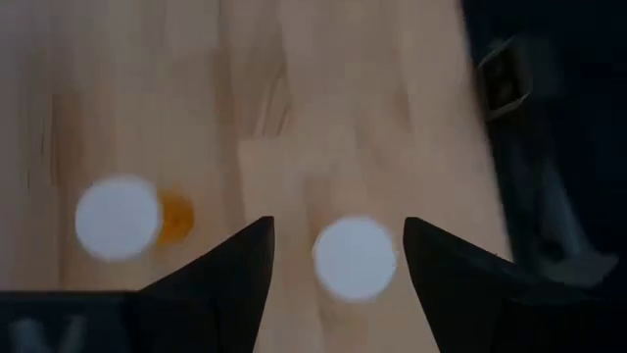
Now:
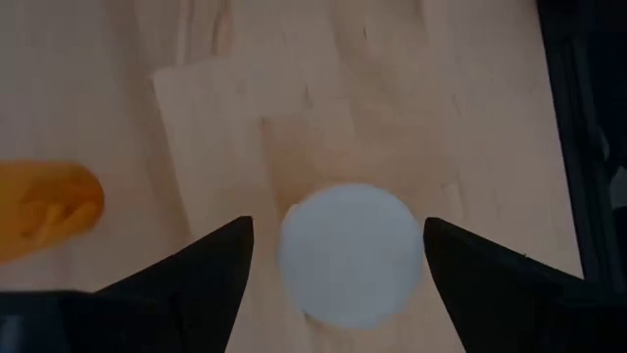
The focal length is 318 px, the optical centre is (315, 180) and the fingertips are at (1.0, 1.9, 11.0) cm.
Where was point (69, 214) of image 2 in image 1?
[176, 225]
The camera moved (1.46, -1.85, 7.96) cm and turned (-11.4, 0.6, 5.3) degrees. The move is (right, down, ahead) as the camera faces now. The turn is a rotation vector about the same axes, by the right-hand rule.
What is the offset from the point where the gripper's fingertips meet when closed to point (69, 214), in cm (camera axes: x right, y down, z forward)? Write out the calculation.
Match in image 1: (176, 225)
Lens distortion: small
Corrected for the turn = (176, 225) rotated by (11.4, -0.6, -5.3) degrees = (176, 174)
Parallax in x = 176 - 69 = 107 px
Pixels from centre = 176 - 315 = -139 px
Depth = (focal length × move right - pixels from centre × move ahead) / parallax = (318 × 1.46 - (-139) × 7.96) / 107 = (464.28 - (-1106.44)) / 107 = 1570.72 / 107 = 14.7 cm
Right of the camera = (x - centre x) × depth / focal length = (69 - 315) × 14.7 / 318 = -11.4 cm
Down from the camera = (y - centre y) × depth / focal length = (214 - 180) × 14.7 / 318 = 1.6 cm
Offset = (right, down, depth) - fingertips = (-11.4, 1.6, 14.7) - (1.0, 1.9, 11.0) = (-12.4, -0.3, 3.7) cm
Between the fingers? no
